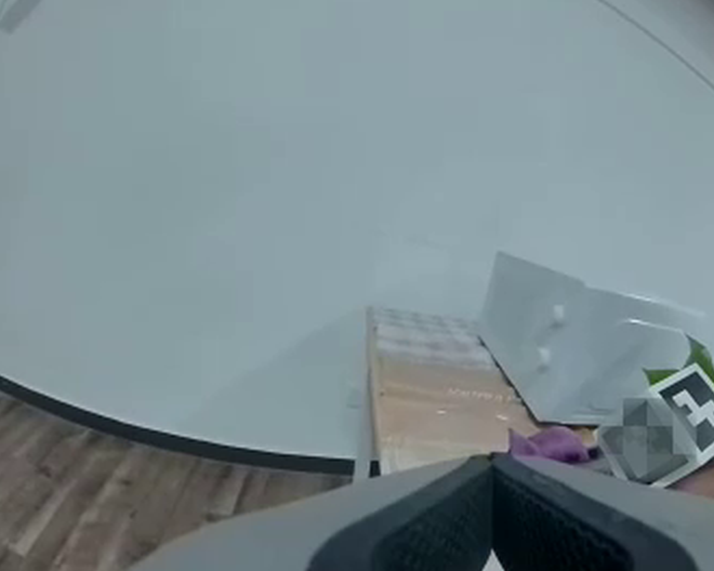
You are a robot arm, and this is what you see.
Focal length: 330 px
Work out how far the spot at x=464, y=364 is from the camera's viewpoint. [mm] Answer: 667 millimeters
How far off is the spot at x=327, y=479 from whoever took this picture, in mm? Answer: 1250 millimeters
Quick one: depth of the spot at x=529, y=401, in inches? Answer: 19.1 inches
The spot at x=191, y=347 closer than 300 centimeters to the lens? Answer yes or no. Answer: Yes
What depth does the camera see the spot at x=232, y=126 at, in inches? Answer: 40.0 inches
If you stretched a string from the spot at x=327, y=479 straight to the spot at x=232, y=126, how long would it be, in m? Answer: 1.296 meters
